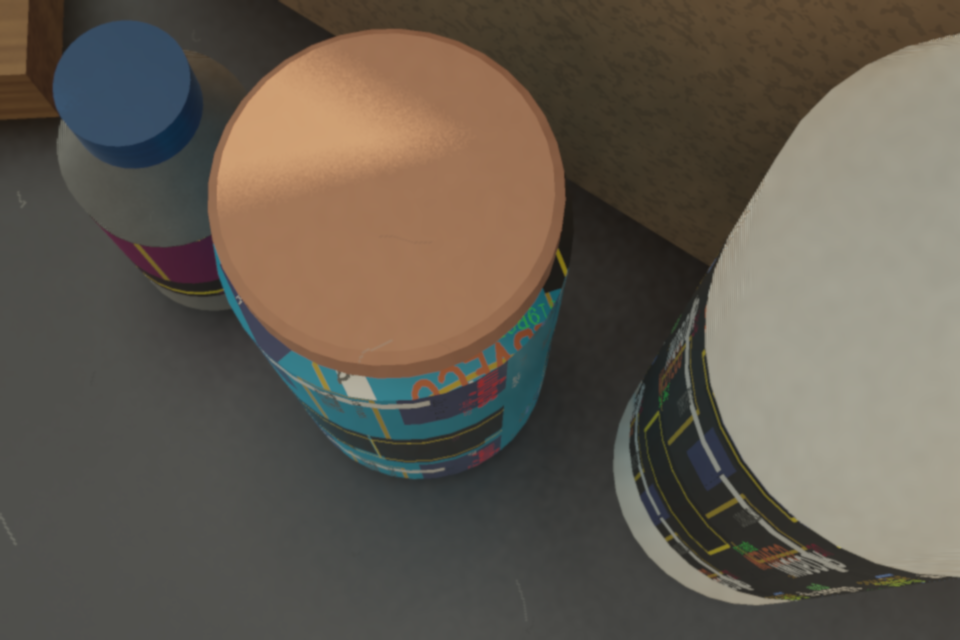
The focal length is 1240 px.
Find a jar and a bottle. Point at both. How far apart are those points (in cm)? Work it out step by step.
Jar: pixel (396, 244), depth ~ 22.0 cm
Bottle: pixel (147, 149), depth ~ 27.1 cm
Difference across the image ~ 6.3 cm
Depth difference = 27.1 - 22.0 = 5.1 cm
Total distance = sqrt(difference across the image**2 + depth difference**2) = sqrt(6.3**2 + 5.1**2) = 8.1 cm
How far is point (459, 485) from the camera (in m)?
0.350
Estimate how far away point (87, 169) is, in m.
0.286
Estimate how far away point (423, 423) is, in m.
0.259
